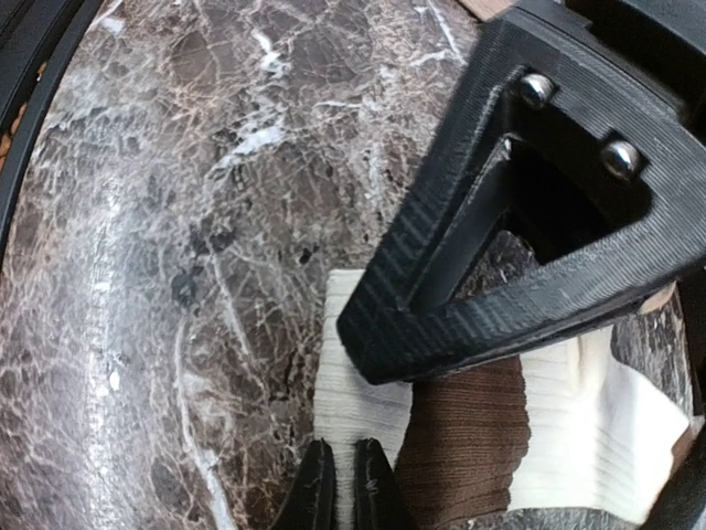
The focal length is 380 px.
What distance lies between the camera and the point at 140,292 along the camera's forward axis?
0.10m

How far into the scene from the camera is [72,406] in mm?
79

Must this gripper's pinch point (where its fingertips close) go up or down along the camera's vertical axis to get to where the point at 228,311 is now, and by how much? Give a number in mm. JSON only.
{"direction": "up", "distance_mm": 39}

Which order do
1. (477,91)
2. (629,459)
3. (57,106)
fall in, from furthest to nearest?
(629,459)
(57,106)
(477,91)

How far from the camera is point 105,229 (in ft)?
0.32

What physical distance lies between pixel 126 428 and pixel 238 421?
3.2cm

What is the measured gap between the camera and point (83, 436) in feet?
0.26

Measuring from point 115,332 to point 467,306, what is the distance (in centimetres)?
8.9

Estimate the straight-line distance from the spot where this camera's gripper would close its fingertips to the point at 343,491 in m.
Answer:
0.01

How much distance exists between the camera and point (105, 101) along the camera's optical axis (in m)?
0.11

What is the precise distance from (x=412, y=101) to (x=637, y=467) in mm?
219

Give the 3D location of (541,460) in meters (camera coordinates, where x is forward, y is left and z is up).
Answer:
(0.120, -0.077, -0.076)

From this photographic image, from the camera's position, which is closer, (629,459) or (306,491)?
(306,491)

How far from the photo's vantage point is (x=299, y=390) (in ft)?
0.34

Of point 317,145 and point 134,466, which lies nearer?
point 134,466

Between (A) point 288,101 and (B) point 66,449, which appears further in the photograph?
(A) point 288,101

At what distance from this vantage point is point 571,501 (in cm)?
11.9

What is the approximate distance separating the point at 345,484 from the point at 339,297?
0.06m

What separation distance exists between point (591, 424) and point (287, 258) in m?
0.15

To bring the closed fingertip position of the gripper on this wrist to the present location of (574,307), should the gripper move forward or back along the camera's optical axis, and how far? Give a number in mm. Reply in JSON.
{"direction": "back", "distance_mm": 42}

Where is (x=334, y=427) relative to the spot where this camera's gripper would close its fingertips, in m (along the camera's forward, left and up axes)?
(0.008, 0.003, 0.006)

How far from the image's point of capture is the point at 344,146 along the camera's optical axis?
0.14 m

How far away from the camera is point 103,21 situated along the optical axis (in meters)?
0.12

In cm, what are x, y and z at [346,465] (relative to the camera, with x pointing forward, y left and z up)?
(9.9, -0.1, -5.8)

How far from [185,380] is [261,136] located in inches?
3.32

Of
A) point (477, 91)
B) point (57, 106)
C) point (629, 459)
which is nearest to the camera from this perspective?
point (477, 91)

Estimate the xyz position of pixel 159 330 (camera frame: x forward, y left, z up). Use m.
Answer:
(0.095, 0.051, -0.018)
